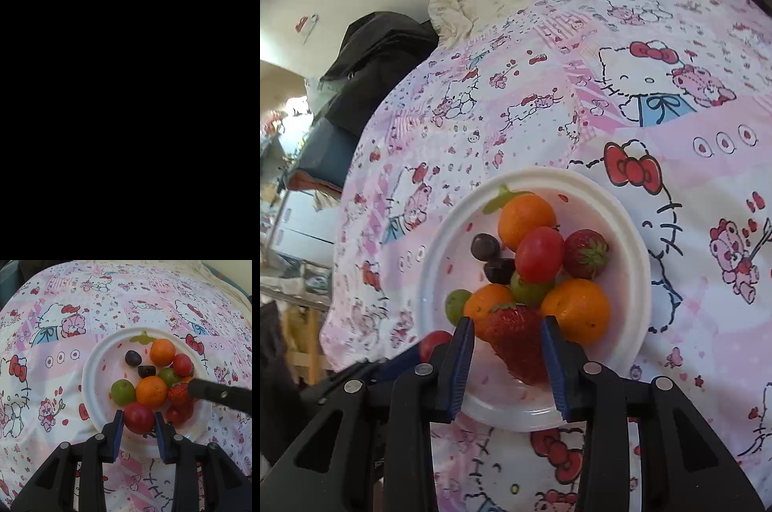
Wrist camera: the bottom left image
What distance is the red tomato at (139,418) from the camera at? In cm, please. 10.8 centimeters
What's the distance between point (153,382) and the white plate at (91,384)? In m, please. 0.077 meters
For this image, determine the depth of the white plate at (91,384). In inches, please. 5.7 inches
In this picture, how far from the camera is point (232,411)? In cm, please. 15.8 centimeters
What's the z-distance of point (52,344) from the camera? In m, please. 0.155 meters
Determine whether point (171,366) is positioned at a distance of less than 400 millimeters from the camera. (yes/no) yes
